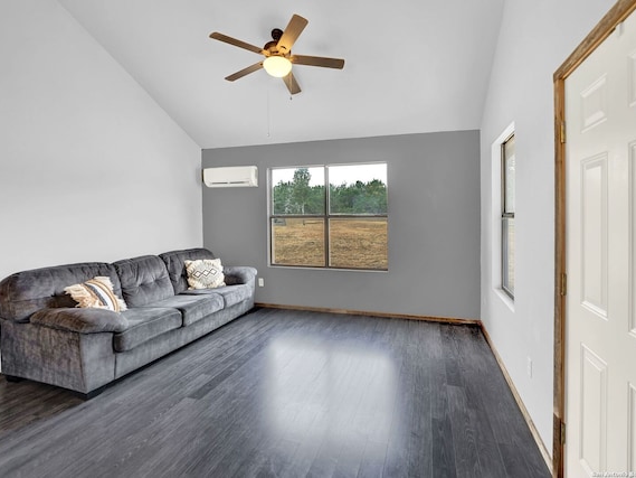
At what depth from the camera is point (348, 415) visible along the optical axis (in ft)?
7.57

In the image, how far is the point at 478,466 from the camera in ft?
5.91

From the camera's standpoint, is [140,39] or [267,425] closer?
[267,425]

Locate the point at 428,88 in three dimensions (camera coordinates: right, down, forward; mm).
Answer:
(1230, -1657, 3739)

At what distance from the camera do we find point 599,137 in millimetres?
1288

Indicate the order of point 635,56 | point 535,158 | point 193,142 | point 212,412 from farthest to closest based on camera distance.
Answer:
point 193,142, point 212,412, point 535,158, point 635,56

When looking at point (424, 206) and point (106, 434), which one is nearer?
point (106, 434)

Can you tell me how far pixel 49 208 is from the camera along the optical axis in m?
3.42

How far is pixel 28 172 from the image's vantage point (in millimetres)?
3242

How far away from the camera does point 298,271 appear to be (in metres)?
4.97

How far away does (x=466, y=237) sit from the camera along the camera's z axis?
4205 mm

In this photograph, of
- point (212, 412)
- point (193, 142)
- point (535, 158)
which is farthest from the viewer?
point (193, 142)

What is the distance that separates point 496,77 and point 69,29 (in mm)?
4257

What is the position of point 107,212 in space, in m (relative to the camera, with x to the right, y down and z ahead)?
(-2.40, -0.31, 4.00)

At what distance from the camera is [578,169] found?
4.82 ft

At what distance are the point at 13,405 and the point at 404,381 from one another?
2933 mm

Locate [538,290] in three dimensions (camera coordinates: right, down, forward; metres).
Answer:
(1.31, 0.31, 1.99)

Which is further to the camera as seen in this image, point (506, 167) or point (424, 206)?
point (424, 206)

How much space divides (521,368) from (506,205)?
1.62m

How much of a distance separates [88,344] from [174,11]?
311 centimetres

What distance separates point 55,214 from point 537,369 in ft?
14.1

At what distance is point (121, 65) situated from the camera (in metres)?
4.11

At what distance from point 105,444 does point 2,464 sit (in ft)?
1.60
